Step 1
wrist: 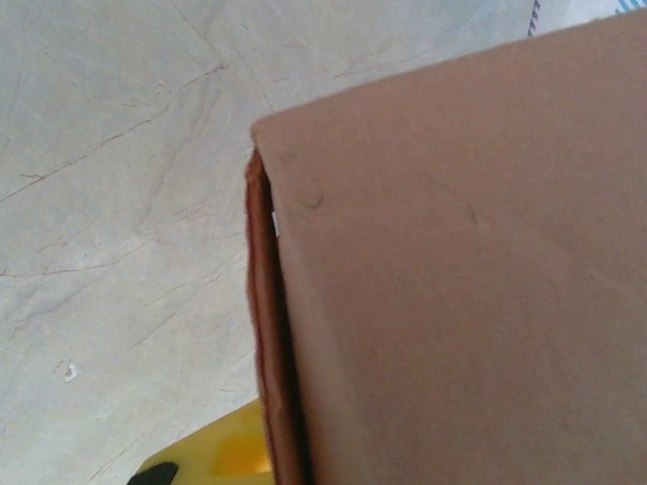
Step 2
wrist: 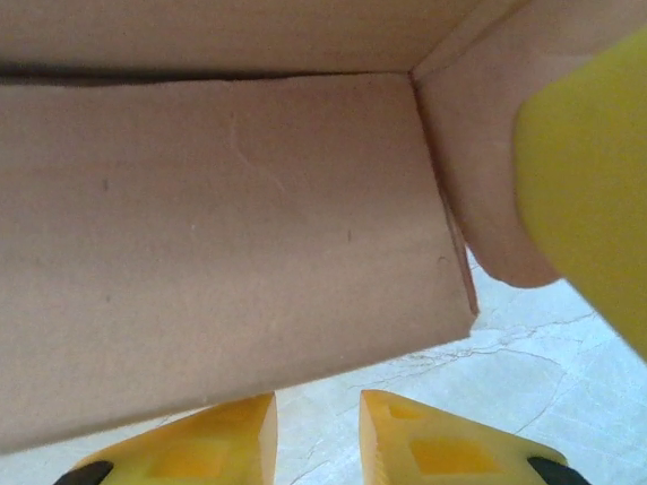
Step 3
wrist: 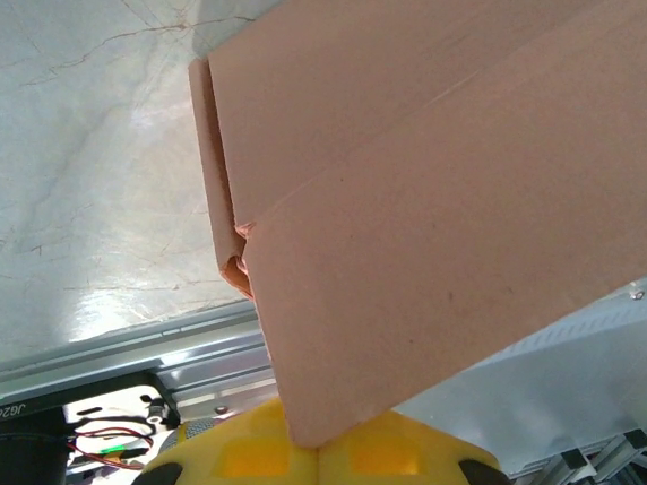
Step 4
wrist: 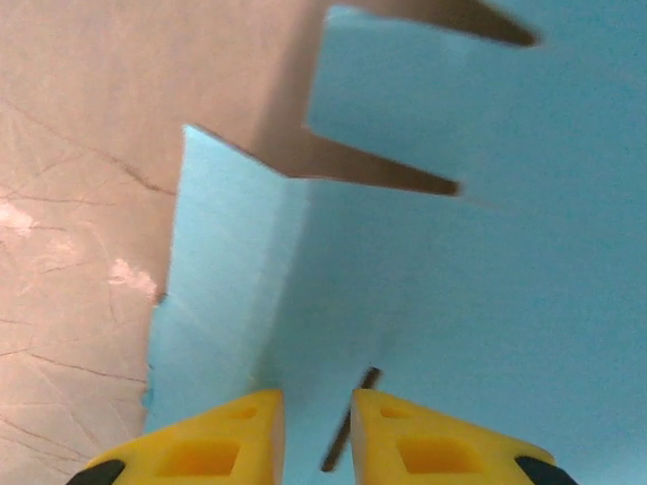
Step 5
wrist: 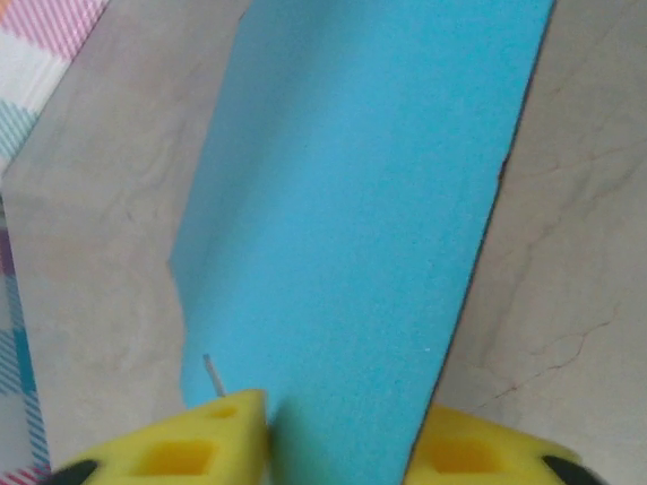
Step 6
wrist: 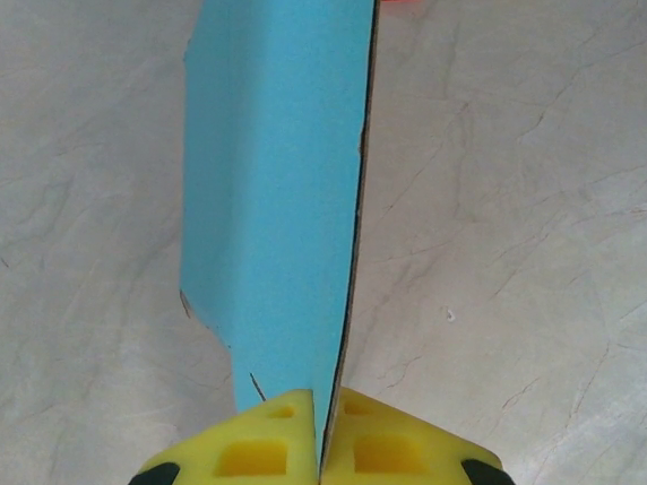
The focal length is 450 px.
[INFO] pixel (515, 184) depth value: 32.7 centimeters
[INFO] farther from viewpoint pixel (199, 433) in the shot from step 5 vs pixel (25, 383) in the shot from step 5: pixel (25, 383) in the shot from step 5
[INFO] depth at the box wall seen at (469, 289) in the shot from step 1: 6.0 centimeters
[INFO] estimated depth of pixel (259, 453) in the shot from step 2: 6.8 centimeters
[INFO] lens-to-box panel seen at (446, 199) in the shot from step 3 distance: 7.9 centimeters
